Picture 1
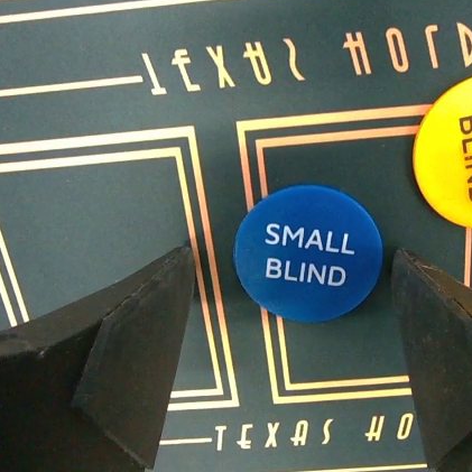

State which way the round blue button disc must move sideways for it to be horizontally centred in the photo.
left
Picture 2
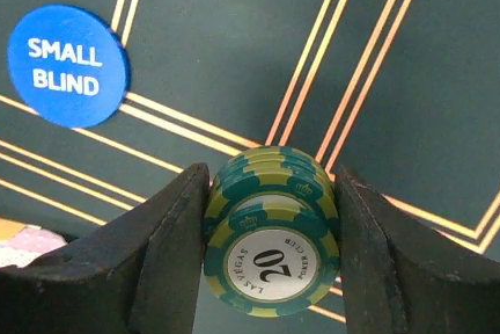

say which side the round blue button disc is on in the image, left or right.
left
